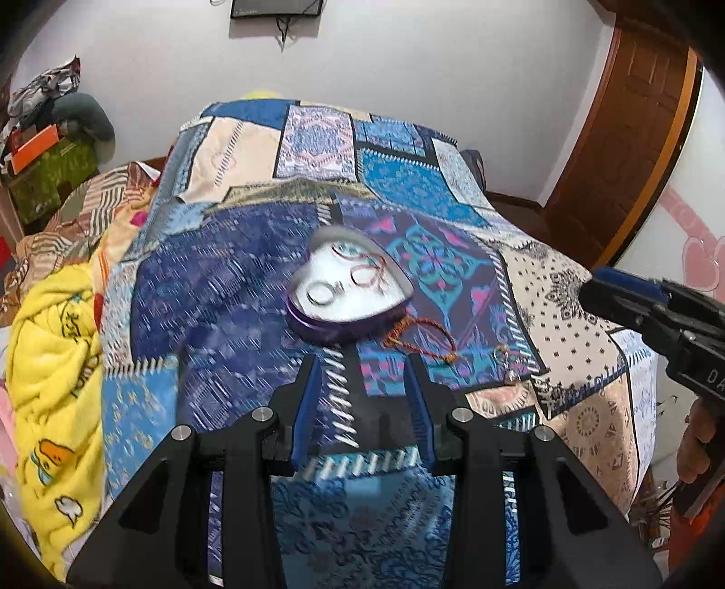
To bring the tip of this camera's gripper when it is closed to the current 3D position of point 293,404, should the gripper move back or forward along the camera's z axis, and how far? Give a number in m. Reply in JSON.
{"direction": "back", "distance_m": 0.048}

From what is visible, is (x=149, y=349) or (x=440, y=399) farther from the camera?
(x=149, y=349)

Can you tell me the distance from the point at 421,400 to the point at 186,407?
0.16 m

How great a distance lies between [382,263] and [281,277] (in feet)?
0.30

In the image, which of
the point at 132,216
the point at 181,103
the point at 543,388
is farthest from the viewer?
the point at 181,103

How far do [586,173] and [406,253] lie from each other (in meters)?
2.05

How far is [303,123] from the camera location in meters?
0.58

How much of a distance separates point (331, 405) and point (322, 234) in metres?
0.14

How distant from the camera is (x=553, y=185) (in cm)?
171.4

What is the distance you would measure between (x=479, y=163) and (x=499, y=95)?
1.593ft

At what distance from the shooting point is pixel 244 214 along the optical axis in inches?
10.31

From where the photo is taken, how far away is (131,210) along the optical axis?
1.285 ft

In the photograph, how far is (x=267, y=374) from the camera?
182mm

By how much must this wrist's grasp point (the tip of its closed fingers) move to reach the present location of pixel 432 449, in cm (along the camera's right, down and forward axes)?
(1.9, 0.9, -6.3)

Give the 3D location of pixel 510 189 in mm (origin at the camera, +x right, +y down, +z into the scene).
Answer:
(1111, -773, 1801)

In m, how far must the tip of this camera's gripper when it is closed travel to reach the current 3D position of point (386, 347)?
0.10

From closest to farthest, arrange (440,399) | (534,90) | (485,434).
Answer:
(485,434) → (440,399) → (534,90)

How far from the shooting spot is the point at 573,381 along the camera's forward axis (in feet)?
0.70

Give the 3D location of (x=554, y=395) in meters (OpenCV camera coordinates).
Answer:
(0.189, 0.103, 0.214)

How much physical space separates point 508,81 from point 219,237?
1.78 metres

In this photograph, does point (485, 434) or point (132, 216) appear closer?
point (485, 434)

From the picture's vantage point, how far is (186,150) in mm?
411

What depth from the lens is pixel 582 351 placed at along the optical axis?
23.1 cm

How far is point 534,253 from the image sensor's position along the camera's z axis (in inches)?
14.61

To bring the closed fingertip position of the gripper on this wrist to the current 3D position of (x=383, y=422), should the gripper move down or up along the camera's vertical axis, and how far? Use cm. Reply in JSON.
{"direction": "down", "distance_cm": 5.5}

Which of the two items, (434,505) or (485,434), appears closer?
(485,434)

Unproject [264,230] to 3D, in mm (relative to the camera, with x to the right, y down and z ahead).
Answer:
(-95, -59, 251)
